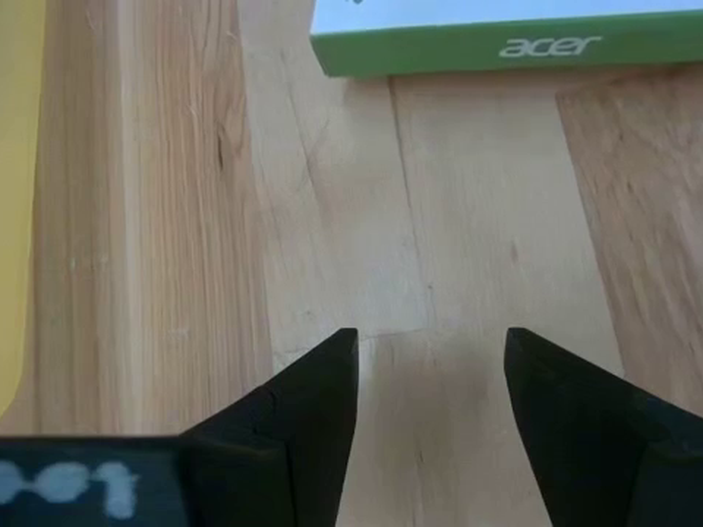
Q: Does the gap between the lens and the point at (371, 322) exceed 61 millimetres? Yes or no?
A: Yes.
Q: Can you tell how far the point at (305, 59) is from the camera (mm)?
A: I'd say 148 millimetres.
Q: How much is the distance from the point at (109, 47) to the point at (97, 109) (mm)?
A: Somewhere around 23 millimetres.
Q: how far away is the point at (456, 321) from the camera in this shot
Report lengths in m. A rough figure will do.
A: Depth: 0.12 metres.
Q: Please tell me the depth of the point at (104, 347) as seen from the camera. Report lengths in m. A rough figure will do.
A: Somewhere near 0.15 metres.
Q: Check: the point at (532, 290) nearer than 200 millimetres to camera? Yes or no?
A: Yes.
